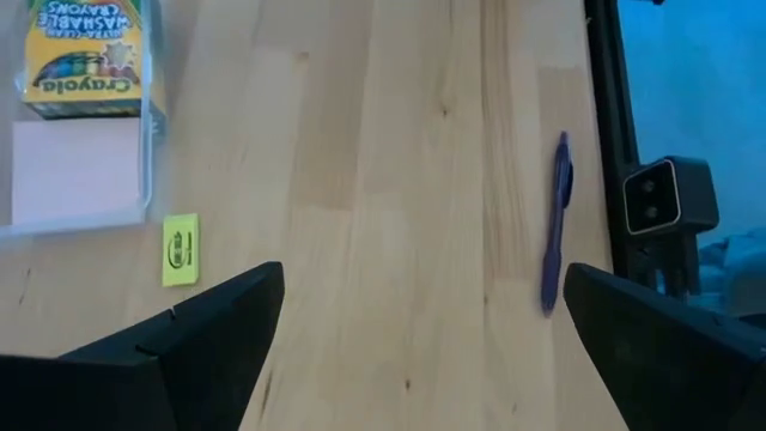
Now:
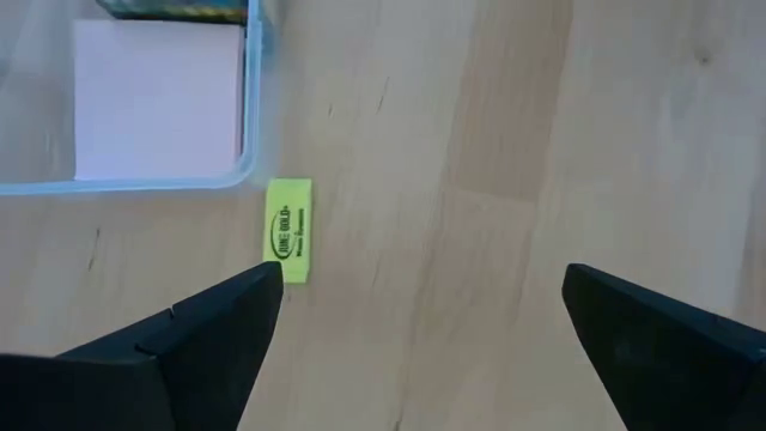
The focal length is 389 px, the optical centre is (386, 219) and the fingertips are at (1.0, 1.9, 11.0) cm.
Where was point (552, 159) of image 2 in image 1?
[359, 180]
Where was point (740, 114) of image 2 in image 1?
[468, 142]
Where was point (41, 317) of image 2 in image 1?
out of view
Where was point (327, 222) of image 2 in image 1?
[209, 240]
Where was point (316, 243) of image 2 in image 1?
[201, 255]
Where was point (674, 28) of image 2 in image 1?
[425, 94]
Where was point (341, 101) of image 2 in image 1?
[216, 159]
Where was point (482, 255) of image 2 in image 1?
[319, 250]
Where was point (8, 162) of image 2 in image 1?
out of view
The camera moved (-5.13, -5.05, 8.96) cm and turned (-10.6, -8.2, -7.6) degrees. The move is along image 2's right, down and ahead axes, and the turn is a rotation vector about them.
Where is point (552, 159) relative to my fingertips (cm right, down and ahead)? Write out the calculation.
Same point in image 1: (359, 180)
Lens distortion: small
Corrected for the turn = (359, 180) rotated by (10.6, 8.2, 7.6) degrees = (425, 105)
Disparity in x = 425 - 552 = -127 px
Pixels from centre = 425 - 386 = 39 px
Depth = (focal length · move right - pixels from centre · move ahead) / disparity = (389 · (-5.13) - 39 · 8.96) / (-127) = (-1995.57 - 349.44) / (-127) = -2345.01 / (-127) = 18.5 cm
Right of the camera = (x - centre x) · depth / focal length = (552 - 386) · 18.5 / 389 = 7.9 cm
Down from the camera = (y - centre y) · depth / focal length = (159 - 219) · 18.5 / 389 = -2.9 cm
Offset = (right, down, depth) - fingertips = (7.9, -2.9, 18.5) - (1.0, 1.9, 11.0) = (6.9, -4.8, 7.5) cm
Between the fingers? no
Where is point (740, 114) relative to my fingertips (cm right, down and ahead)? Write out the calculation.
Same point in image 1: (468, 142)
Lens distortion: small
Corrected for the turn = (468, 142) rotated by (10.6, 8.2, 7.6) degrees = (550, 75)
Disparity in x = 550 - 740 = -190 px
Pixels from centre = 550 - 386 = 164 px
Depth = (focal length · move right - pixels from centre · move ahead) / disparity = (389 · (-5.13) - 164 · 8.96) / (-190) = (-1995.57 - 1469.44) / (-190) = -3465.01 / (-190) = 18.2 cm
Right of the camera ≈ 16.8 cm
Down from the camera ≈ -5.0 cm
Offset = (right, down, depth) - fingertips = (16.8, -5.0, 18.2) - (1.0, 1.9, 11.0) = (15.8, -6.9, 7.2) cm
Between the fingers? no
